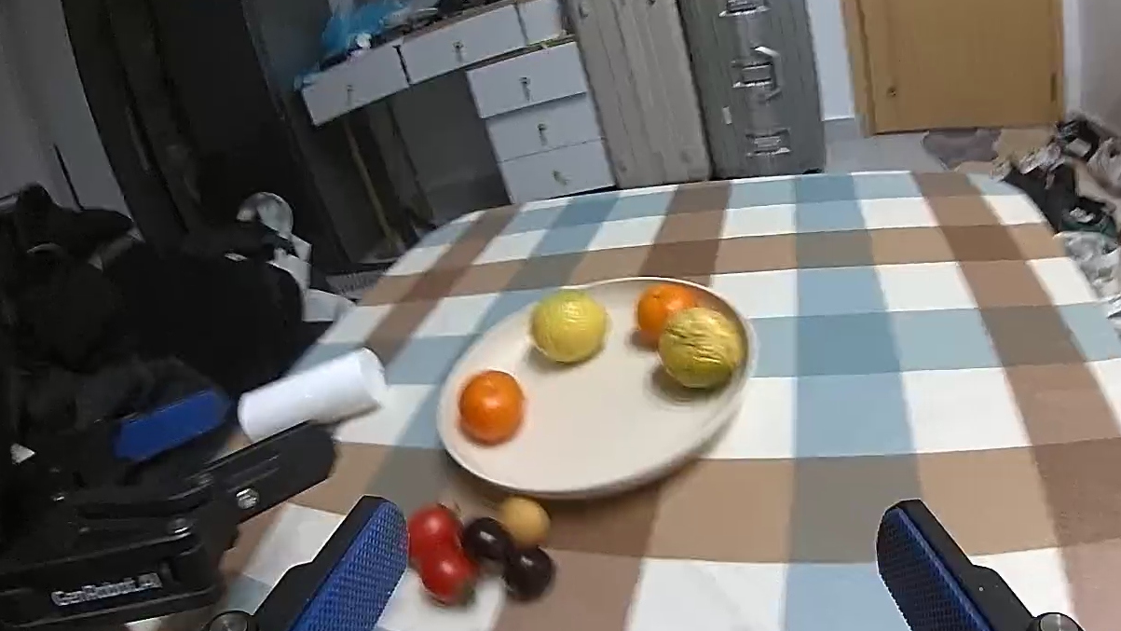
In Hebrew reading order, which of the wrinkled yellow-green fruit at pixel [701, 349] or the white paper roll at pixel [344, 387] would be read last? The white paper roll
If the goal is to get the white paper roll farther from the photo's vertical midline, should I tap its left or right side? Right
